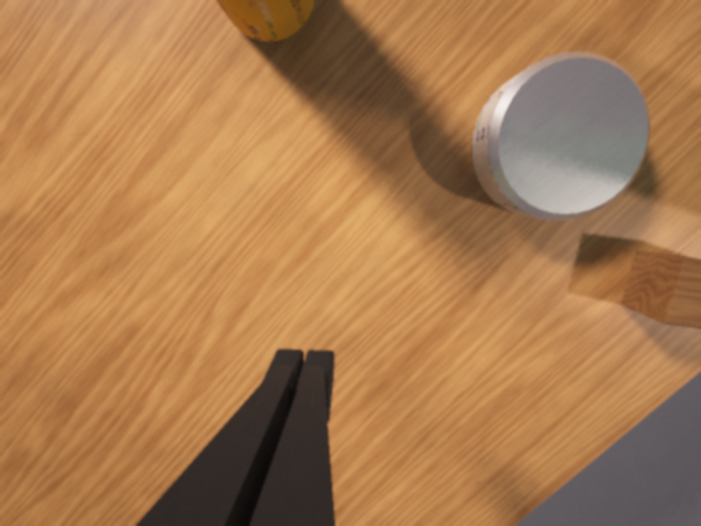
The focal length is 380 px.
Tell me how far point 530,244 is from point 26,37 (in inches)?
12.72

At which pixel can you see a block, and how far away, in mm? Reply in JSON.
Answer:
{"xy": [666, 288], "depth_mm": 217}

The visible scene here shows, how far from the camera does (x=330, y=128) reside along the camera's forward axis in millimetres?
228

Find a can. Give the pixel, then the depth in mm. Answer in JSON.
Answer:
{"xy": [562, 137], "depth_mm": 196}

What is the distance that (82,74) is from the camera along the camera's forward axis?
222 mm

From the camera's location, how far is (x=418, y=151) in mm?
231

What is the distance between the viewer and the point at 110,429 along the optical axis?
0.879 ft

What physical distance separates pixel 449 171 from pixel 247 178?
12.4 cm

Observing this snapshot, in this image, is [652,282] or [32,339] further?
[32,339]

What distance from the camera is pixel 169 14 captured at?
216 millimetres

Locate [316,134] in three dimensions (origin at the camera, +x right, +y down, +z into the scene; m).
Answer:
(-0.020, -0.077, 0.229)

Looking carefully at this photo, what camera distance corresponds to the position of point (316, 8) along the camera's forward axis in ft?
0.71

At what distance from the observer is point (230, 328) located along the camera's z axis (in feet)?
0.83

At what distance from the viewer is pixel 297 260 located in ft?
0.80

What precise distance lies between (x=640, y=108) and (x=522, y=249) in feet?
0.31

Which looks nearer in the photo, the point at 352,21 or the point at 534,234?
the point at 352,21

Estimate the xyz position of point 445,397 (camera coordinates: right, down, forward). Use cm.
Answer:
(6.6, 9.3, 26.4)

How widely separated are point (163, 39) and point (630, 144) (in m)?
0.26
